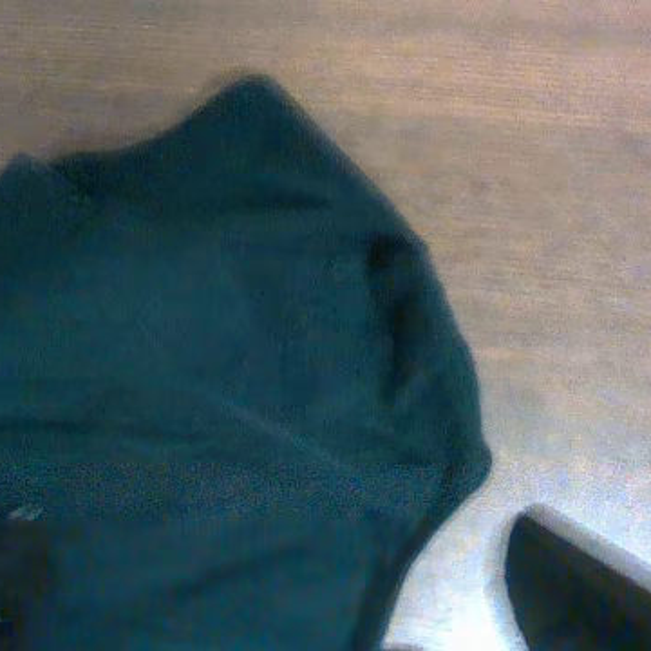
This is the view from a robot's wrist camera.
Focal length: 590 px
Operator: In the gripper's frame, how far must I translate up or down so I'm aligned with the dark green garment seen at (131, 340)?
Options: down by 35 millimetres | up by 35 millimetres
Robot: down by 35 millimetres
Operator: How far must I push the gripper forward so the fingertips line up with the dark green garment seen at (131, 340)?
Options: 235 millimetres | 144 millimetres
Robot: 144 millimetres
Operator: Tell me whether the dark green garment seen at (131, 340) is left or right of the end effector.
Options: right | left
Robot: left
